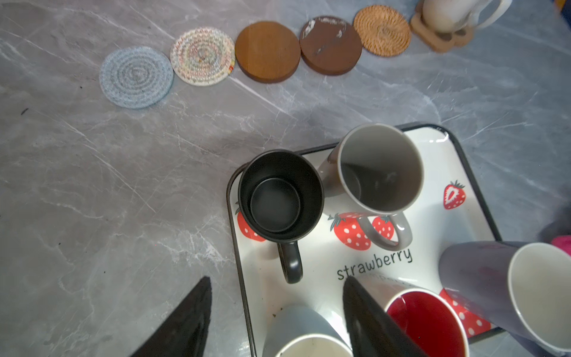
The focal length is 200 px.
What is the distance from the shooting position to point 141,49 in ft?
1.056

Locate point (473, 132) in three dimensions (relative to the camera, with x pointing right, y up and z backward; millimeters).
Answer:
(324, 66, -332)

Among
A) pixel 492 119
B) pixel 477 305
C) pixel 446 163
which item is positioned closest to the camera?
pixel 477 305

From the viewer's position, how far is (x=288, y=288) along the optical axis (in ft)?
0.830

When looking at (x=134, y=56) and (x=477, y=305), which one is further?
(x=134, y=56)

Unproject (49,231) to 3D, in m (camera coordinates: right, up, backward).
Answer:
(-0.292, -0.067, -0.255)

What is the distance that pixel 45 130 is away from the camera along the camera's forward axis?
0.285 m

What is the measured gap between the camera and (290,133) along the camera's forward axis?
30.9cm

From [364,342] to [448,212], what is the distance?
0.305 meters

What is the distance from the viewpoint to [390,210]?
0.582 feet

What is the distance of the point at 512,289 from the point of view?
0.188m

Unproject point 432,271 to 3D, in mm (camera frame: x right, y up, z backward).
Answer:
(209, -122, -271)

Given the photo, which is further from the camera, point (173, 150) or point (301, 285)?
point (173, 150)

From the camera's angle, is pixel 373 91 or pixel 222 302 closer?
pixel 222 302

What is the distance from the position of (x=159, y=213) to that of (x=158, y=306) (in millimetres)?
105

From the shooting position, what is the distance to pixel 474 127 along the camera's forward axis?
334 millimetres

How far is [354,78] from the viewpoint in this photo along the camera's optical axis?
1.123 ft

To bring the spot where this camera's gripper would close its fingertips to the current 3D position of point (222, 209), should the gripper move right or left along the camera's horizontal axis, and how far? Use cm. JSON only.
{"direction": "left", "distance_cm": 7.6}

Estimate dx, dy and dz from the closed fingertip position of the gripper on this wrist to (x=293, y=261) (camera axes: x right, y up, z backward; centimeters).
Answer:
(1.5, -2.5, -9.5)

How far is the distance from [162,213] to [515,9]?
2.466 feet

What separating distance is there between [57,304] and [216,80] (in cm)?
33.7

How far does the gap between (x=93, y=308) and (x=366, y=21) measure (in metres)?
0.577

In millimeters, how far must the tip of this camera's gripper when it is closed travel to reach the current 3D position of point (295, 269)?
102

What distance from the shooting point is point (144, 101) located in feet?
0.980

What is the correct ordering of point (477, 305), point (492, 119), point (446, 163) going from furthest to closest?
point (492, 119) → point (446, 163) → point (477, 305)

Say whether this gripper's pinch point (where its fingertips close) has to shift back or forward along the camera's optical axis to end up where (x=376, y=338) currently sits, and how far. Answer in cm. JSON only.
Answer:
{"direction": "back", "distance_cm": 2.9}

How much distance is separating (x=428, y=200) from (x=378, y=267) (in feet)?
0.397
